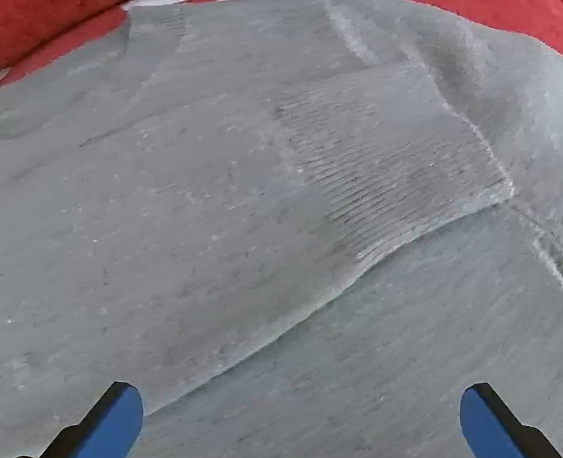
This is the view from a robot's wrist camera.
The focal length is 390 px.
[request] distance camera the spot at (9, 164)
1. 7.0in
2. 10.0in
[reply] 1.
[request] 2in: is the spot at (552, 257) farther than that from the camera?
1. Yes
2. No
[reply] 1.
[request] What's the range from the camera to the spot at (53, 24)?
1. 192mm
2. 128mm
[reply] 1.
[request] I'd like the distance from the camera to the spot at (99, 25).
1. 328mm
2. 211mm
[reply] 2.
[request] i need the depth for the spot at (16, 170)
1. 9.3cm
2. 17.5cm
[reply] 2.
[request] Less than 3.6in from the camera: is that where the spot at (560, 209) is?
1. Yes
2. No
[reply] 2.
